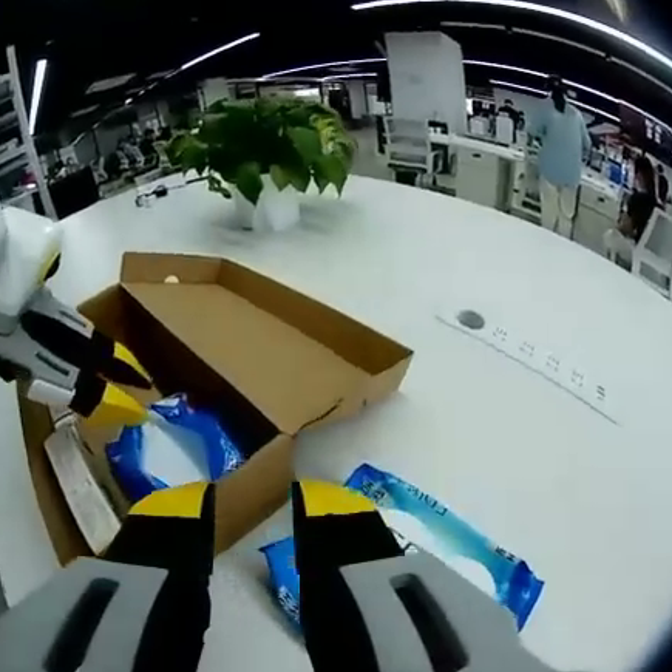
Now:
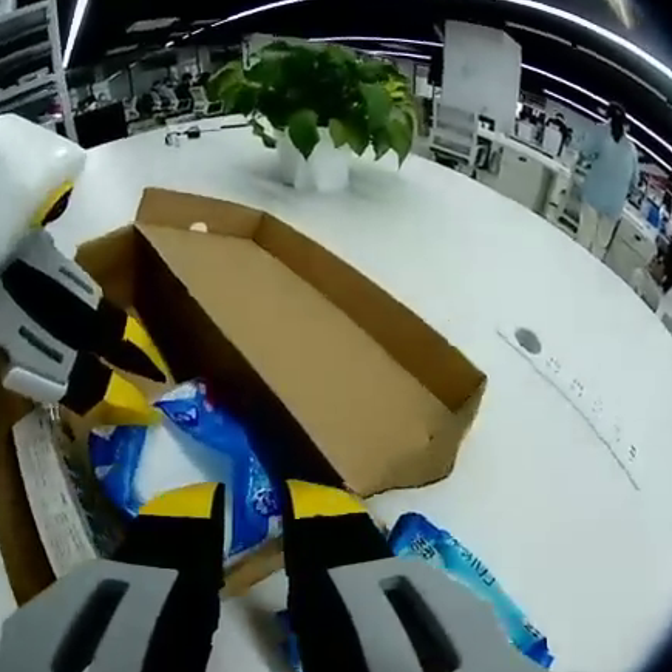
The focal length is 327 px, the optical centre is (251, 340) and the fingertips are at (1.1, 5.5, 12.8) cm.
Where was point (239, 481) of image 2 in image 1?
[215, 456]
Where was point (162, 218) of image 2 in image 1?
[141, 276]
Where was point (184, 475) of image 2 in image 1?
[176, 459]
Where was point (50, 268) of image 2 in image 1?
[51, 311]
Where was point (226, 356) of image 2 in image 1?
[197, 368]
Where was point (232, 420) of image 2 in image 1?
[208, 415]
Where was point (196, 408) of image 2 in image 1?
[180, 408]
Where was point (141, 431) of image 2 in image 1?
[139, 427]
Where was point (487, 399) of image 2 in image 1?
[415, 366]
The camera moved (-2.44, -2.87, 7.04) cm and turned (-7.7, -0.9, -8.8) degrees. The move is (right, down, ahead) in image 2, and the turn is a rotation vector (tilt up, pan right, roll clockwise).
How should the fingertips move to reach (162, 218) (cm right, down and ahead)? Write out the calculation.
Same point in image 1: (141, 276)
Lens distortion: small
Corrected for the turn = (141, 276) rotated by (7.7, 0.9, 8.8) degrees = (157, 213)
Disparity in x = 157 - 162 = -5 px, too small to triangulate
Depth by eye ~ 30.3 cm
Right of the camera ~ -8.9 cm
Down from the camera ~ -12.2 cm
From the fingertips = (right, down, depth) - fingertips = (-8.9, -12.2, 30.3) - (1.1, 5.5, 12.8) = (-10.0, -17.7, 17.5) cm
If I closed now, would that point be between the fingertips? no
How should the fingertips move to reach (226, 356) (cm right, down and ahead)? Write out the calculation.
Same point in image 1: (197, 368)
Lens distortion: small
Corrected for the turn = (197, 368) rotated by (7.7, 0.9, 8.8) degrees = (202, 316)
Disparity in y = 316 - 356 = -40 px
Pixels from centre = 316 - 340 = -24 px
Depth = (focal length * move down - pixels from centre * move ahead) / disparity = (327 * (-2.87) - (-24) * 7.04) / (-40) = (-938.49 - (-168.96)) / (-40) = -769.53 / (-40) = 19.2 cm
Right of the camera = (x - centre x) * depth / focal length = (226 - 251) * 19.2 / 327 = -1.5 cm
Down from the camera = (y - centre y) * depth / focal length = (356 - 340) * 19.2 / 327 = 0.9 cm
From the fingertips = (right, down, depth) - fingertips = (-1.5, 0.9, 19.2) - (1.1, 5.5, 12.8) = (-2.6, -4.6, 6.4) cm
If I closed now, would that point be between the fingertips? no
